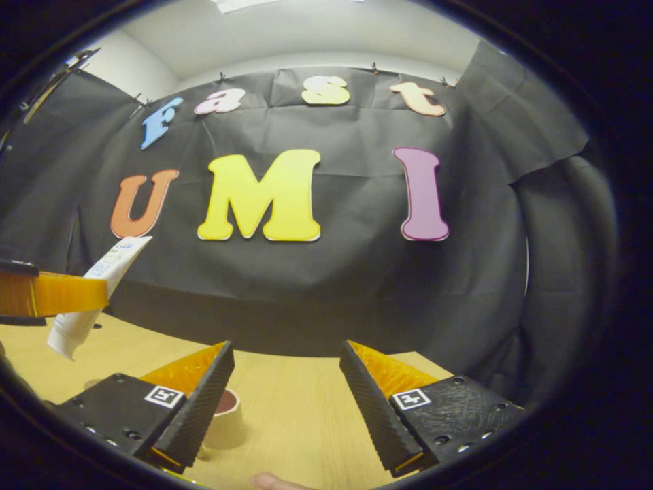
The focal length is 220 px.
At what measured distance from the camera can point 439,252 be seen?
1.751ft

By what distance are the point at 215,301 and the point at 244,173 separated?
43.8 cm

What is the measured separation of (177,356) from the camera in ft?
1.204

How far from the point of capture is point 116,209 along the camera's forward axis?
0.529 metres

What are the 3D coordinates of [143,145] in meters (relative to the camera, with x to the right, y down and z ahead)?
(-0.780, -0.526, 0.607)

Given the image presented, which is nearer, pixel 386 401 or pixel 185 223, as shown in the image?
pixel 386 401

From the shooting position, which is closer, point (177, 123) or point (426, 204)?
point (426, 204)

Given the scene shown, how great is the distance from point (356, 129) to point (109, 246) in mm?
1007

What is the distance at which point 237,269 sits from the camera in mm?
527

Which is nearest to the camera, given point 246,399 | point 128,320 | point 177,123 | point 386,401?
point 386,401

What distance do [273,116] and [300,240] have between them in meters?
0.561

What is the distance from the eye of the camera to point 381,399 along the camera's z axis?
70mm

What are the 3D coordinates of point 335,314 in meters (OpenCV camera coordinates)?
(0.027, 0.194, 0.520)

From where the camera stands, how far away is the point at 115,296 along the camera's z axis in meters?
0.450

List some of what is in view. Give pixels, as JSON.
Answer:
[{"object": "cup", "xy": [225, 422]}]

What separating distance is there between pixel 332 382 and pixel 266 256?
1.242ft

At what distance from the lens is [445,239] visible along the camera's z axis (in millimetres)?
536

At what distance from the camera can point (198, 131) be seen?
0.641 metres
